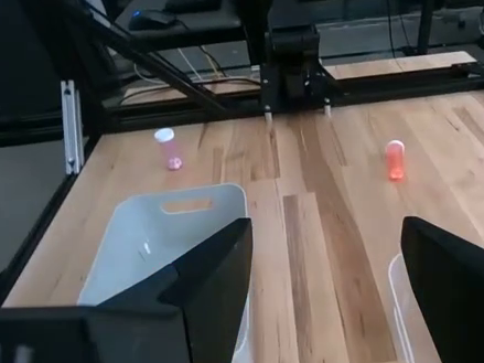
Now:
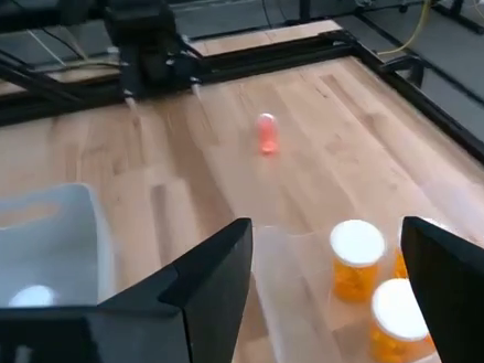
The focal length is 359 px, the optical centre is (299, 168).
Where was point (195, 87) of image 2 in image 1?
[327, 108]
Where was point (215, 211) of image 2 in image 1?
[343, 227]
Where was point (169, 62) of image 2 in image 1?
[307, 83]
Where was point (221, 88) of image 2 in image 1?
[350, 111]
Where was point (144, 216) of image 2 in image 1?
[277, 222]
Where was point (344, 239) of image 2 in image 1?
out of view
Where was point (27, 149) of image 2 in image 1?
[183, 148]
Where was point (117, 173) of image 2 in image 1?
[254, 179]
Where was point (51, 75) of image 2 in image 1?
[206, 86]
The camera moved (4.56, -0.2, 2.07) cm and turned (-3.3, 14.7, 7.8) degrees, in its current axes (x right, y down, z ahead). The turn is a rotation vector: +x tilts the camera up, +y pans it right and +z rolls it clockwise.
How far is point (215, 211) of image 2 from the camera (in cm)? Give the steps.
Match in image 1: (343, 227)
Lens distortion: small
Corrected for the turn = (343, 227) rotated by (3.3, -14.7, -7.8) degrees = (257, 206)
Disparity in x = 257 - 215 = 42 px
Pixels from centre = 257 - 299 = -42 px
Depth = (focal length * move right - pixels from centre * move ahead) / disparity = (359 * 4.56 - (-42) * 2.07) / 42 = (1637.04 - (-86.94)) / 42 = 1723.98 / 42 = 41.0 cm
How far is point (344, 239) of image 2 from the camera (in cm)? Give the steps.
Match in image 1: out of view, so can't triangulate
Estimated depth ~ 30.1 cm
